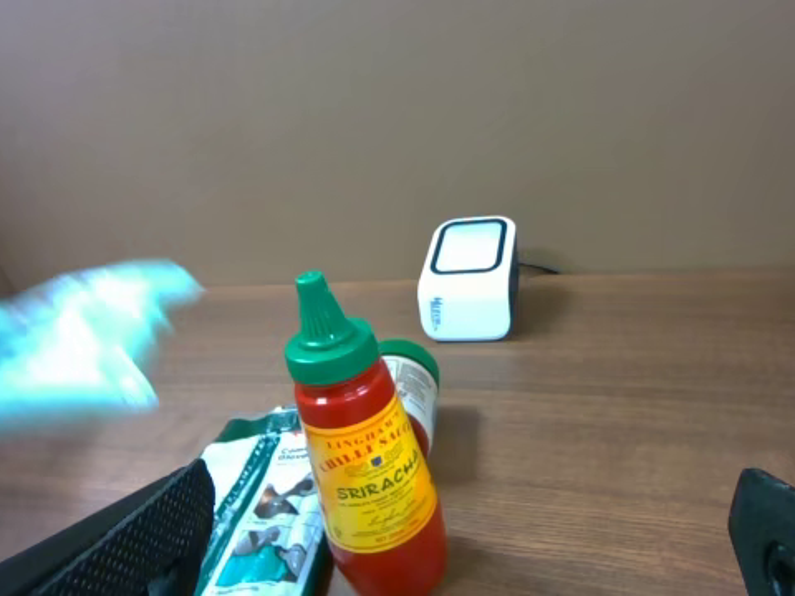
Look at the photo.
The approach-axis offset between the TCP and the green packet is 14 centimeters.
The approach-axis offset between the TCP and the bottle located at 380,504 is 11 centimeters.
The arm's lateral step to align the jaws with the bottle located at 380,504 is 4 centimeters to the left.
To center on the green packet, the arm must translate left.
